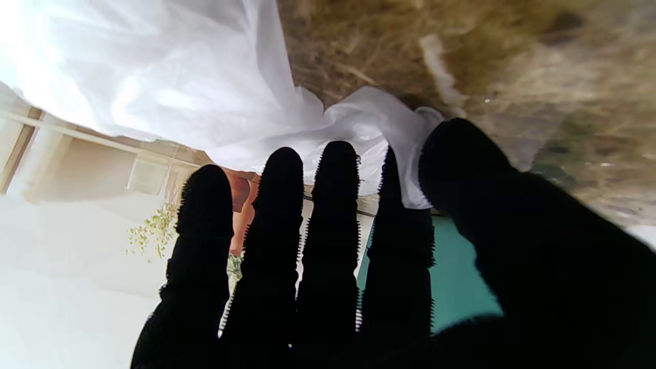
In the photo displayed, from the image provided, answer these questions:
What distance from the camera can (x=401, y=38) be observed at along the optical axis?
0.225 ft

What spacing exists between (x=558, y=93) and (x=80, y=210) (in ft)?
2.38

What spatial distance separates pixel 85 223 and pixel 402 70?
0.69 meters

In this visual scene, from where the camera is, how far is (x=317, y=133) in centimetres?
11.4

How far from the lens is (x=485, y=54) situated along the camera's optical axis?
0.07 metres

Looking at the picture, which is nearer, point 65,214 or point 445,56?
point 445,56

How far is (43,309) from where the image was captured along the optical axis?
51.9cm

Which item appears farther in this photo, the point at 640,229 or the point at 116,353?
the point at 116,353

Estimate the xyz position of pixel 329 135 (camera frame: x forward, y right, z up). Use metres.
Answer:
(0.114, 0.005, 0.020)

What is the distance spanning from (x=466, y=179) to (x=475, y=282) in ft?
0.82

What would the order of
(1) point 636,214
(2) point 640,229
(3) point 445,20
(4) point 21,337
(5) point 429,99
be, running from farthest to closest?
1. (4) point 21,337
2. (2) point 640,229
3. (1) point 636,214
4. (5) point 429,99
5. (3) point 445,20

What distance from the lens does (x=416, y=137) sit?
0.08m

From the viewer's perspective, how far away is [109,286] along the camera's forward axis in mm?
542

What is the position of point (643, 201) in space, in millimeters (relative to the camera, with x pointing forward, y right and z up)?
(124, 148, -8)

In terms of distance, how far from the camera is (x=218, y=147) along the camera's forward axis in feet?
0.45

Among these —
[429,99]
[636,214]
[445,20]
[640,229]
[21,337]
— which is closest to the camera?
[445,20]

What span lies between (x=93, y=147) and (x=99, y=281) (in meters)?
0.27

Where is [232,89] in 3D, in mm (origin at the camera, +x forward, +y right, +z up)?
(96, -29, 32)

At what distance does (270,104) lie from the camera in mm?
99

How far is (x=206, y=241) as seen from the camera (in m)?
0.10

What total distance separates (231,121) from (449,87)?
0.266 ft

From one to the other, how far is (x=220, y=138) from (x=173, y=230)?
0.52 metres

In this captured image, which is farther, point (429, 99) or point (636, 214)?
point (636, 214)
